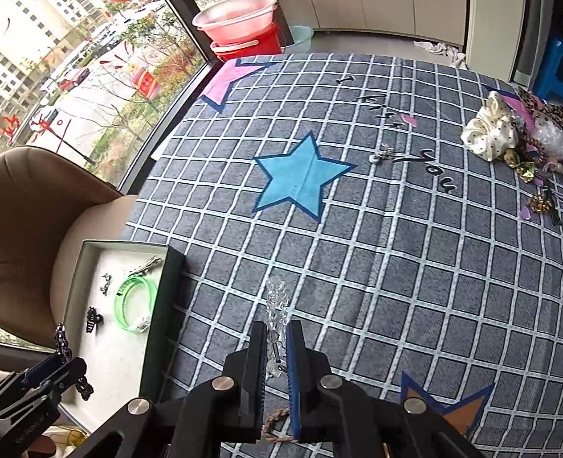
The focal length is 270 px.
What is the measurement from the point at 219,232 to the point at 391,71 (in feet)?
1.260

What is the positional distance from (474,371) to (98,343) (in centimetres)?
49.3

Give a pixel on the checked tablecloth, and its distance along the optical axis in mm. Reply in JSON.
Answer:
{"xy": [415, 278], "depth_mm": 251}

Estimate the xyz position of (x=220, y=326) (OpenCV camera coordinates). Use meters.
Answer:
(-0.069, 0.108, 0.288)

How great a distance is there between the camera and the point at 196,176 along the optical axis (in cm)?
39.4

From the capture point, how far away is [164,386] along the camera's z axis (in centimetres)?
27.5

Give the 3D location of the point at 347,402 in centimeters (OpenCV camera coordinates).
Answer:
(1.8, 4.5, 6.0)

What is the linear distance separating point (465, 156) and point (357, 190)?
0.157m

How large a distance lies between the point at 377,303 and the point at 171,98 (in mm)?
1366

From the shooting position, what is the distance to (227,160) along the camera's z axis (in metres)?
0.388

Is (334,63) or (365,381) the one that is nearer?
(365,381)

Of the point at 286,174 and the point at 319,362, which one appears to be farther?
the point at 286,174

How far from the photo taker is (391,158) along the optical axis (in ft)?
1.033

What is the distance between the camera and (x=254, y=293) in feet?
0.960

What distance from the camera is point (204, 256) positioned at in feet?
1.089

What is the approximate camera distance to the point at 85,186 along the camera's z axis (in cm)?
60.5

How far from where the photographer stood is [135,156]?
1123mm

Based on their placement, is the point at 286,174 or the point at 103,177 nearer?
the point at 286,174
